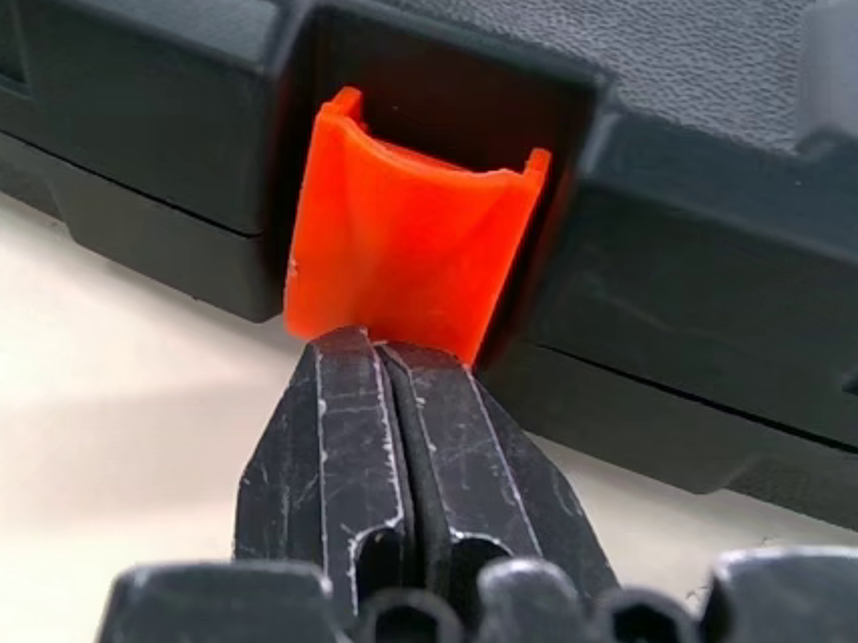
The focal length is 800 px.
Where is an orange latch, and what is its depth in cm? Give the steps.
Pixel: (404, 240)
Opposite edges: (299, 204), (507, 272)
Span in pixels = sqrt((507 - 299)**2 + (272 - 204)**2) = 219 px
Real span ~ 2.6 cm
Depth = focal length * real span / span in pixels = 800 * 2.6 / 219 = 9.5 cm
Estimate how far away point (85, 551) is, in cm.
11.3
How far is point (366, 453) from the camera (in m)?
0.07
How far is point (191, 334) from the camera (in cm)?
13.6
